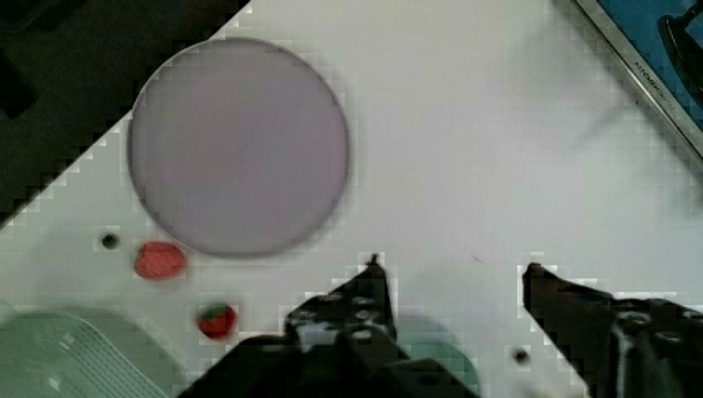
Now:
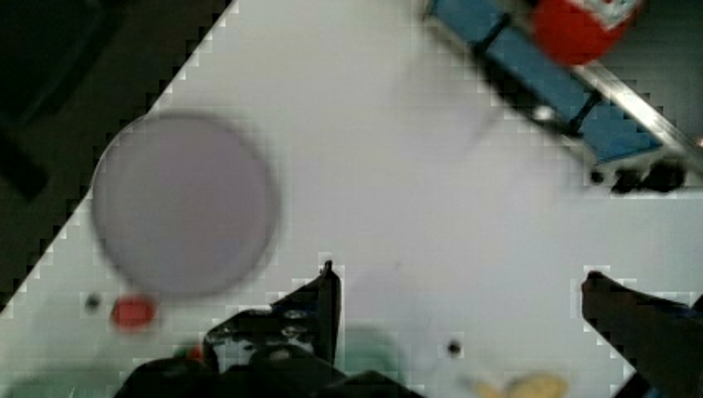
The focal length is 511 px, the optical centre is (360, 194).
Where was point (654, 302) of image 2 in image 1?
on the gripper
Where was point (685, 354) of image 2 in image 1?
on the gripper
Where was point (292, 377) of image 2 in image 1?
on the gripper
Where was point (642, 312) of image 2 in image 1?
on the gripper
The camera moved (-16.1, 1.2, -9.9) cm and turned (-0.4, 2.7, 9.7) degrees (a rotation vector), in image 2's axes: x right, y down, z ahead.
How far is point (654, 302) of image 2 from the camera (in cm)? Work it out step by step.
In image 1: it moves with the camera, so can't triangulate
Depth by eye ≈ 13.5 cm
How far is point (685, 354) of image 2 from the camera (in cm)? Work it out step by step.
In image 1: it moves with the camera, so can't triangulate
Depth by eye ≈ 11.9 cm
